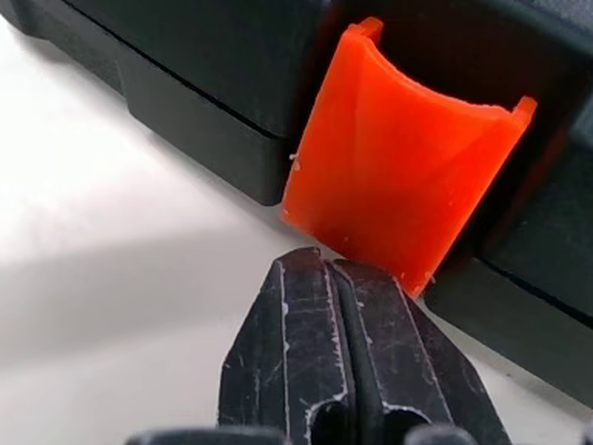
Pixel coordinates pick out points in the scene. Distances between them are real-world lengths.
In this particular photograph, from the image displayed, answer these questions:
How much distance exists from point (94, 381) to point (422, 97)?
7.0 cm

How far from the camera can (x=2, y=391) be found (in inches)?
3.86

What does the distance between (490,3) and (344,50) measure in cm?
1.8

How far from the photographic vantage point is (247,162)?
0.386 ft

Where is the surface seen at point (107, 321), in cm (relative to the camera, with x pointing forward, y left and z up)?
(10.7, 3.4, -1.7)

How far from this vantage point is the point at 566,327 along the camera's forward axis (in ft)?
0.29

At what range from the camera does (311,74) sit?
3.42 inches

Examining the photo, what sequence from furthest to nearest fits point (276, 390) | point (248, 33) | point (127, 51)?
point (127, 51) → point (248, 33) → point (276, 390)

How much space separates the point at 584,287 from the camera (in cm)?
8.2

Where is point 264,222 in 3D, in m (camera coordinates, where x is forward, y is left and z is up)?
(0.119, 0.006, 0.000)

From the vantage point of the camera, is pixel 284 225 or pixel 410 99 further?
pixel 284 225

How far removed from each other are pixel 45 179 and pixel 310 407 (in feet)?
0.28

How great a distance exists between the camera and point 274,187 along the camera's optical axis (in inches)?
4.71

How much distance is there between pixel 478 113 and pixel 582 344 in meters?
0.04

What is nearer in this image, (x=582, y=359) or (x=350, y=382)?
(x=350, y=382)

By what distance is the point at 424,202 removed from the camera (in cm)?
8.4

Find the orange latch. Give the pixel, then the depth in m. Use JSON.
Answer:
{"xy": [405, 174], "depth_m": 0.082}

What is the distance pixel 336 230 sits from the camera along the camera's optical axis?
0.345 ft
